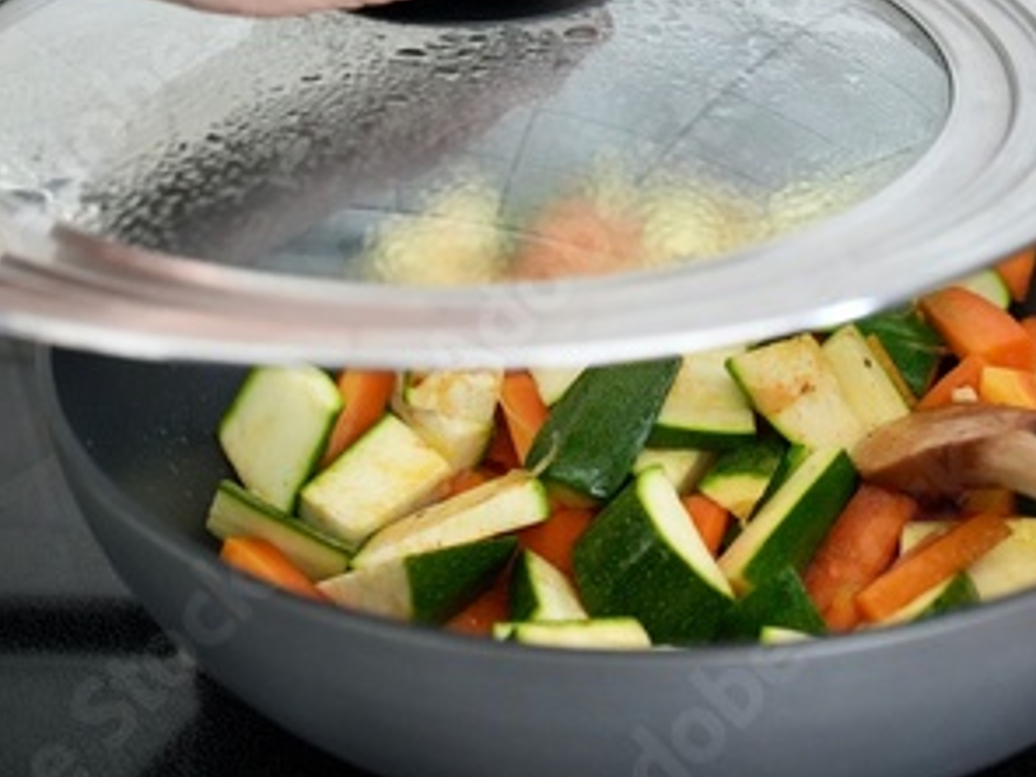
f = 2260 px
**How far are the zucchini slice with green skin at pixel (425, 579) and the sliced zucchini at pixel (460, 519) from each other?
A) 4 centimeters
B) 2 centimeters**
B

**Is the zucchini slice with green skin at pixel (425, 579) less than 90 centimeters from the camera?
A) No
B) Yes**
B

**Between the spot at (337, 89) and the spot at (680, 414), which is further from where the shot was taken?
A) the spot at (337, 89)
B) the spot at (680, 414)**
B

